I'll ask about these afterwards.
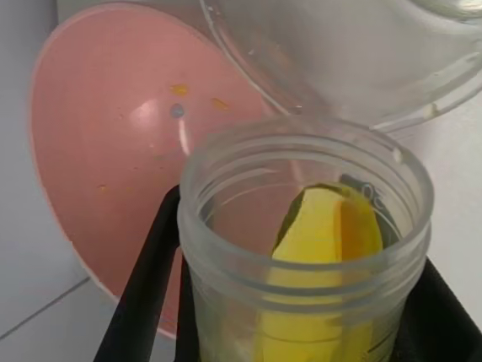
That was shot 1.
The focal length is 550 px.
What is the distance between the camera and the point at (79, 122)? I'd say 264 mm.
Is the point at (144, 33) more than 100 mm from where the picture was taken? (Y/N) Y.
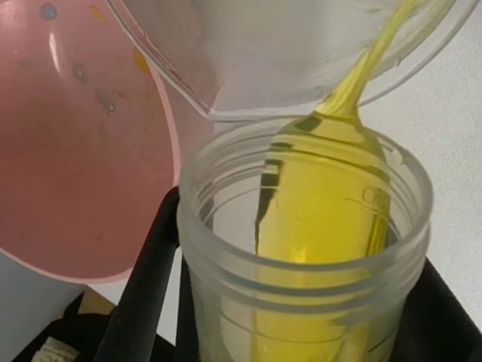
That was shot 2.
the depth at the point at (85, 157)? Somewhere near 266 mm.
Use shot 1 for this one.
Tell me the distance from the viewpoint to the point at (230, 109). It's about 267 mm away.
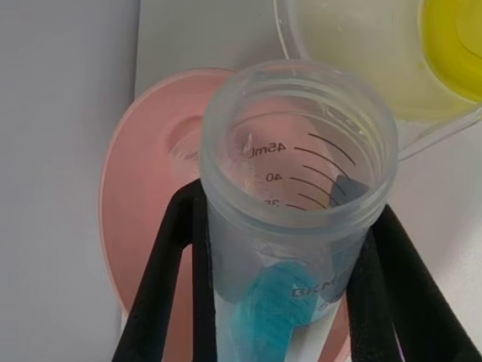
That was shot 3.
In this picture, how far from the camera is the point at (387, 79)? Somewhere near 252 mm.
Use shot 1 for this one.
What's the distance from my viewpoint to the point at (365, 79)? The point at (365, 79) sits about 237 mm away.
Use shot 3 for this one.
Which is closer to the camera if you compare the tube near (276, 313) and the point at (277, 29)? That's the tube near (276, 313).
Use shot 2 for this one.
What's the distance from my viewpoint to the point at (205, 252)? Its depth is about 83 mm.
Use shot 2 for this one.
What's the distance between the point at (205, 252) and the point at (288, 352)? My estimate is 20 mm.
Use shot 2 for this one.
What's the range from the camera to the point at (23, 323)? Looks like 687 mm.
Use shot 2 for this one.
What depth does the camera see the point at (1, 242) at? It's roughly 239 mm from the lens.
